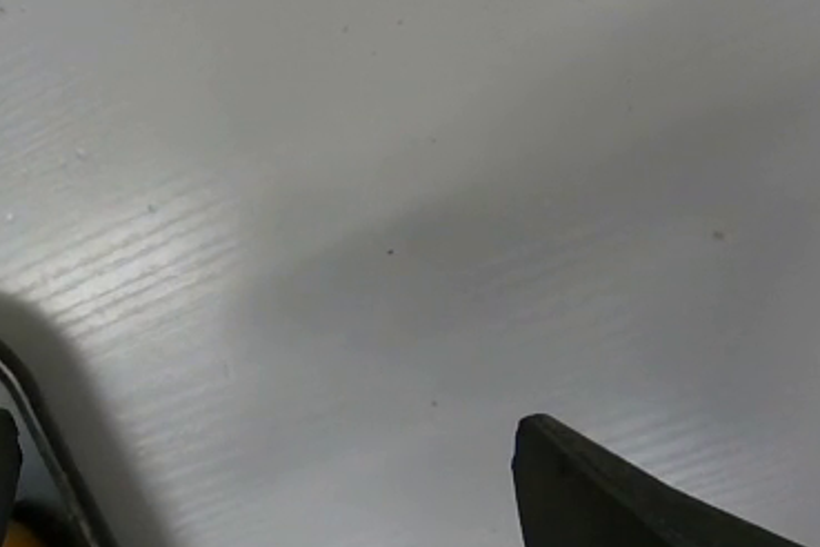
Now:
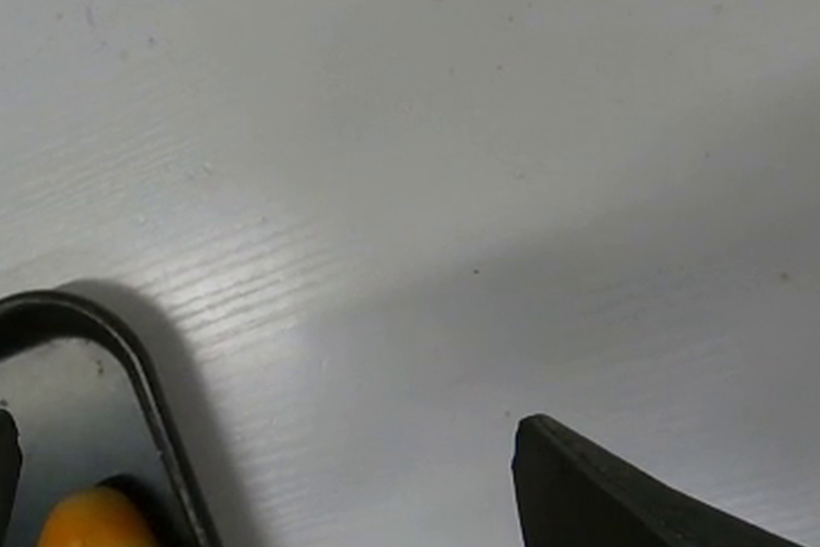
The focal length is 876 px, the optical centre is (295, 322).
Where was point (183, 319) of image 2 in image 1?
[68, 326]
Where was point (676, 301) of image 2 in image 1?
[605, 268]
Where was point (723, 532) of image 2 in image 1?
on the gripper
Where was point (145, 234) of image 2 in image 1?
[15, 234]
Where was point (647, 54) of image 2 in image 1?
out of view
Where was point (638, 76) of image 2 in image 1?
[551, 24]
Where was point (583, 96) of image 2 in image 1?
[493, 50]
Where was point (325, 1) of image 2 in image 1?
out of view
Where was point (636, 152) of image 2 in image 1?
[554, 108]
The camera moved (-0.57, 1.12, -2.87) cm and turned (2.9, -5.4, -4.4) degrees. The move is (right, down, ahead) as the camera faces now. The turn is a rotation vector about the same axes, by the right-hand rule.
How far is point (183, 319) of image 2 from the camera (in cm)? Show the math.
In image 1: (68, 326)
Lens distortion: small
Corrected for the turn = (68, 326) rotated by (-2.9, 5.4, 4.4) degrees = (153, 356)
Disparity in y = 356 - 319 = 37 px
Pixels from centre = 356 - 322 = 34 px
Depth = (focal length * move down - pixels from centre * move ahead) / disparity = (876 * 1.12 - 34 * (-2.87)) / 37 = (981.12 - (-97.58)) / 37 = 1078.7 / 37 = 29.2 cm
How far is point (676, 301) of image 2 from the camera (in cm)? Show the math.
In image 1: (605, 268)
Lens distortion: small
Corrected for the turn = (605, 268) rotated by (-2.9, 5.4, 4.4) degrees = (703, 339)
Disparity in y = 339 - 301 = 38 px
Pixels from centre = 339 - 322 = 17 px
Depth = (focal length * move down - pixels from centre * move ahead) / disparity = (876 * 1.12 - 17 * (-2.87)) / 38 = (981.12 - (-48.79)) / 38 = 1029.91 / 38 = 27.1 cm
